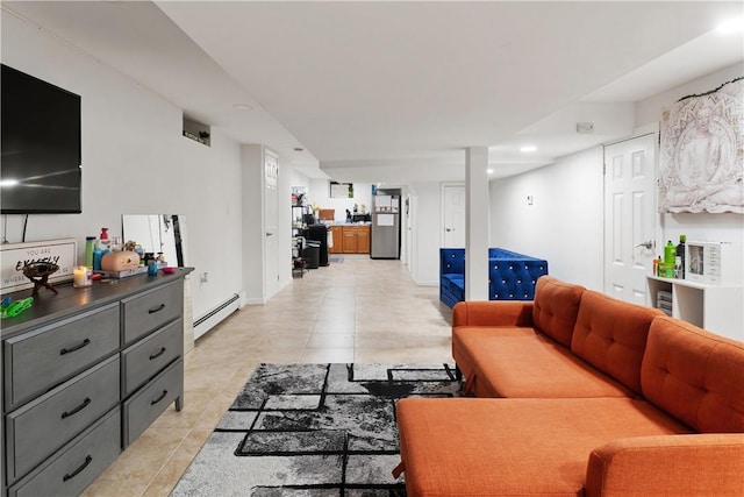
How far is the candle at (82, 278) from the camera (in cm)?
216.4
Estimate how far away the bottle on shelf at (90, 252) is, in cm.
250.4
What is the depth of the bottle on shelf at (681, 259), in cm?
339.5
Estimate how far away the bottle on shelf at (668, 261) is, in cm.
342.6
